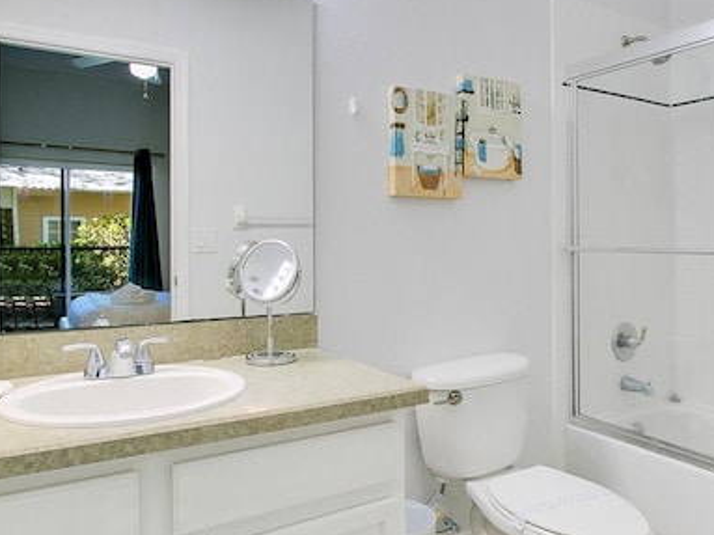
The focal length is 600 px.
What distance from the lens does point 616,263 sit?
2487 millimetres

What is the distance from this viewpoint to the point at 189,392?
1439 mm

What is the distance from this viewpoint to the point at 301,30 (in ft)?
5.81

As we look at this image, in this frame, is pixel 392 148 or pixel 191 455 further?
pixel 392 148

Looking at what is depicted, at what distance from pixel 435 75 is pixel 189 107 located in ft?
2.79

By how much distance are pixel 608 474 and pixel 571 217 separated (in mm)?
1000

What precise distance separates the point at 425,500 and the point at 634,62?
5.81 feet

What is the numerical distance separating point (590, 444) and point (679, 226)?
113cm

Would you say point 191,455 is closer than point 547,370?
Yes

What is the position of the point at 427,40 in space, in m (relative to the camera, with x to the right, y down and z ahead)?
(0.25, -0.78, 2.02)

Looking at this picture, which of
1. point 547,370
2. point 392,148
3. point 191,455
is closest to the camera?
point 191,455

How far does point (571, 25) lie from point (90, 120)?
186cm

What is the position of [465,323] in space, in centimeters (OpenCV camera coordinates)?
(39, 20, 213)

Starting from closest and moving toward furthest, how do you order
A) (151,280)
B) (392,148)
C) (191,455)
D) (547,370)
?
1. (191,455)
2. (151,280)
3. (392,148)
4. (547,370)

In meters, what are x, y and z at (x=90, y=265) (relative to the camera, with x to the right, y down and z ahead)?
(-0.67, -0.01, 1.56)

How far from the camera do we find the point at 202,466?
1096 mm

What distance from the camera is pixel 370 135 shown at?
6.29ft

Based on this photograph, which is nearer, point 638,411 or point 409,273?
point 409,273

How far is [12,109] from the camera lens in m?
1.47

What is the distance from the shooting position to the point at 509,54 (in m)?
2.21

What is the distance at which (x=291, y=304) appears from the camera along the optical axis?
5.87ft

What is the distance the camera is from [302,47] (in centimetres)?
178

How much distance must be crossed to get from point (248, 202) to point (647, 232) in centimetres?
185
